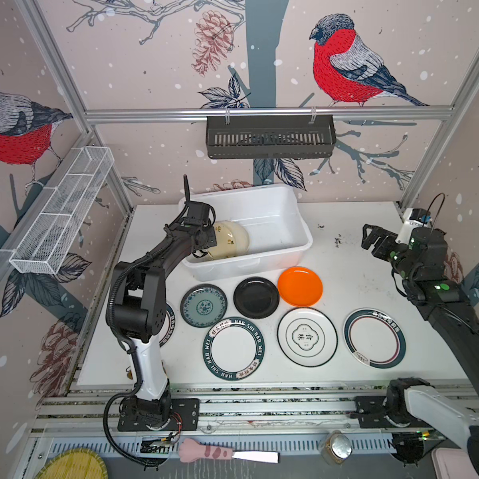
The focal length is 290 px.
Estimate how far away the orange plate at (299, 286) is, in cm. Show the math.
Opposite edges: (283, 270), (315, 302)
Actual size: about 15.5 cm
Size in pixels = sqrt((315 - 283)^2 + (302 - 270)^2) = 45 px
Depth = focal length * actual size / size in pixels = 290 * 15.5 / 45 = 99.9 cm
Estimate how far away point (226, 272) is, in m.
1.017
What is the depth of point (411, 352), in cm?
84.4
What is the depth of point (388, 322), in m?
0.896
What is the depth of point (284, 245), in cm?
111.2
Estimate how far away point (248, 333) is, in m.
0.885
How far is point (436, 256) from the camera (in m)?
0.565
